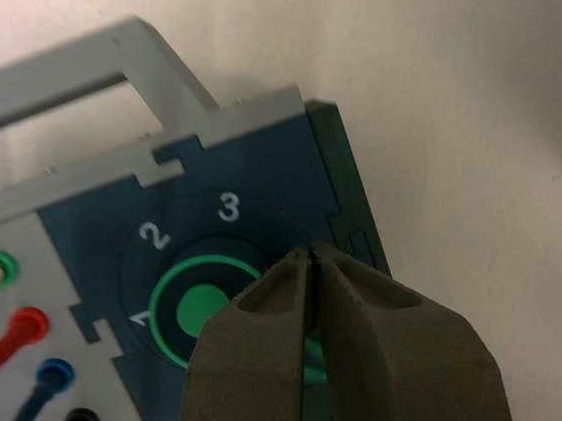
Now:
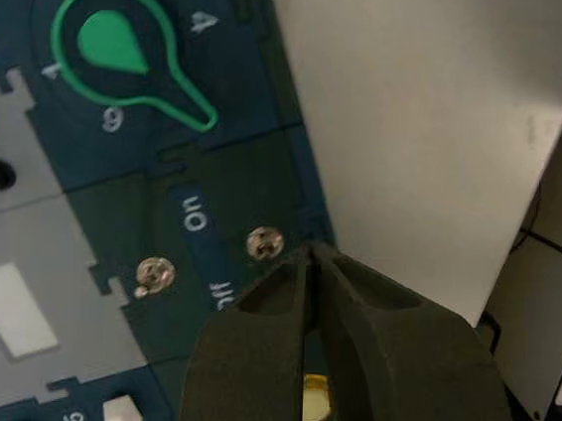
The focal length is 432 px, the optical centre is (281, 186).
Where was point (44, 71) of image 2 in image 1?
[132, 319]
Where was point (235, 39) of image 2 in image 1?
hidden
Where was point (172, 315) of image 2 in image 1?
out of view
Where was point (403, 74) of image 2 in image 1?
[492, 233]
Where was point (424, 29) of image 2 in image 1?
[511, 186]
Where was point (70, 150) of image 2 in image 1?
[159, 394]
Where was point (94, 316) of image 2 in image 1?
out of view
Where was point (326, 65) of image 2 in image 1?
[407, 230]
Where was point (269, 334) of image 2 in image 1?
on the gripper
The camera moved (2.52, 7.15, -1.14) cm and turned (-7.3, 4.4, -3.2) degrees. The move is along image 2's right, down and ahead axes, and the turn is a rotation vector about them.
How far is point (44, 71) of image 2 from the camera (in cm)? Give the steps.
Match in image 1: (132, 319)
Lens distortion: small
Corrected for the turn = (132, 319) rotated by (7.3, -4.4, 3.2) degrees = (93, 254)
Disparity in y = 254 − 71 = 183 px
Pixels from centre = 254 − 186 = 68 px
Depth = (focal length × move down − pixels from centre × move ahead) / disparity = (432 × 7.15 − 68 × (-1.14)) / 183 = (3088.8 − (-77.52)) / 183 = 3166.32 / 183 = 17.3 cm
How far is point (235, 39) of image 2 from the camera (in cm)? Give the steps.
Match in image 1: hidden, so can't triangulate
Estimated depth ≈ 17.2 cm
